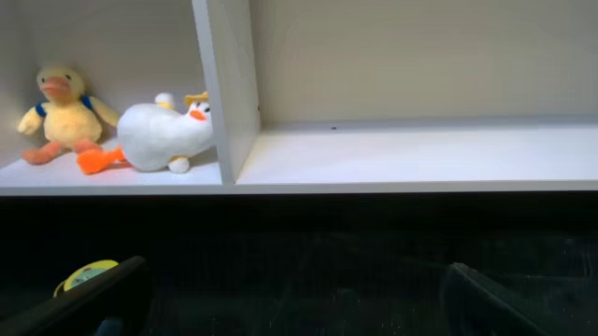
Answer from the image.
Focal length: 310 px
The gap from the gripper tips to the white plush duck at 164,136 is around 0.27 meters.
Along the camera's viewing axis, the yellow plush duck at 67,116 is 0.40 meters out.
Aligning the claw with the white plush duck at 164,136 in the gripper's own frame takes 0.14 meters left and 0.05 meters down.
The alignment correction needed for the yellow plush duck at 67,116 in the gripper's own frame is 0.31 meters left and 0.05 meters down.
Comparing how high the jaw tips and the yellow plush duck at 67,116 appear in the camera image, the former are lower.
